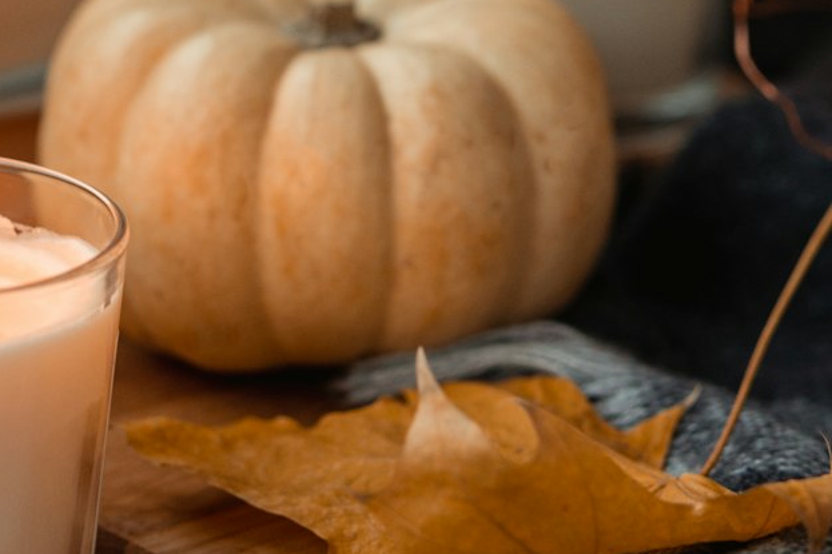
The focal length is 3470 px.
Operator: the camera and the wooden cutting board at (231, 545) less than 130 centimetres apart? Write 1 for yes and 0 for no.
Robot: 1
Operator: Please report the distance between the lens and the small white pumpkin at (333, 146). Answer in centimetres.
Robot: 60.3 centimetres
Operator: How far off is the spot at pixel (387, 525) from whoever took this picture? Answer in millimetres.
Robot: 536 millimetres
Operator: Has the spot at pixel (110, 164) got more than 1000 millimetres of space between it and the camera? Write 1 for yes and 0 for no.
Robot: 0
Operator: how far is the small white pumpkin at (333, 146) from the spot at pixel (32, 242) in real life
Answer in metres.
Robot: 0.079 metres
